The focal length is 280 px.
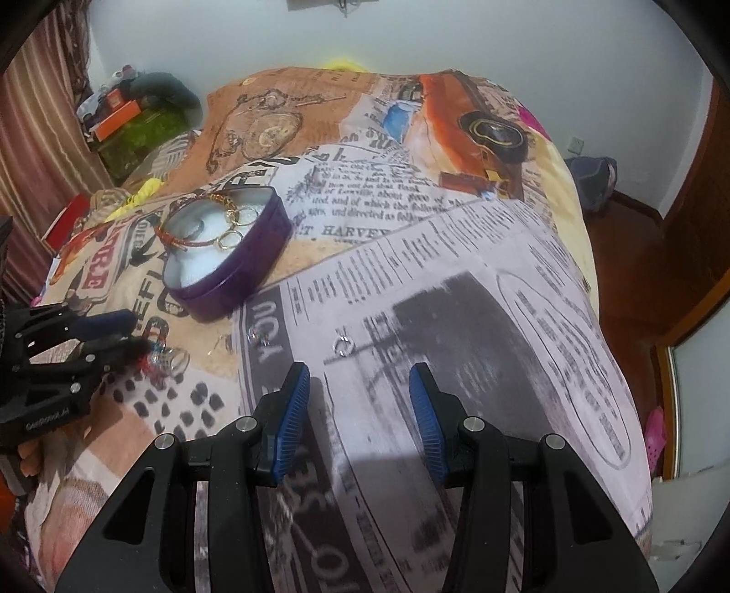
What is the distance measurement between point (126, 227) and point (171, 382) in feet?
0.803

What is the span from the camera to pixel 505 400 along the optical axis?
11.0cm

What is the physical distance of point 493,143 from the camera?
0.411 m

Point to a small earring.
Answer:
(342, 347)

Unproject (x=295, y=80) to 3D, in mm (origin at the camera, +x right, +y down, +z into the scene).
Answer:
(-138, -505, 486)

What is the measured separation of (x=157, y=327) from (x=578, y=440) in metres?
0.263

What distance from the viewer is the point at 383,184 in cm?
21.5

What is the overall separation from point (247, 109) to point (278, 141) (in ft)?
0.470

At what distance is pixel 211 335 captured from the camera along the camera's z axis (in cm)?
15.7

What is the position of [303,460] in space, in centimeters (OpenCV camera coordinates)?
(-2.3, 6.9, 10.7)

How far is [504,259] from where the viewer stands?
0.162 m

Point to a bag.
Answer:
[593,178]

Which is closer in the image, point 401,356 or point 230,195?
point 401,356

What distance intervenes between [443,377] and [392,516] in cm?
6.7

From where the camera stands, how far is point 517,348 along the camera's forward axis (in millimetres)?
124

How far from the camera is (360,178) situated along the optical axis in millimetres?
223

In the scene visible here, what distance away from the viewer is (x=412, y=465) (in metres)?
0.100

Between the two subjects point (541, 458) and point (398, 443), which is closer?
point (541, 458)

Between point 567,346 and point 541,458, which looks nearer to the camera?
point 541,458
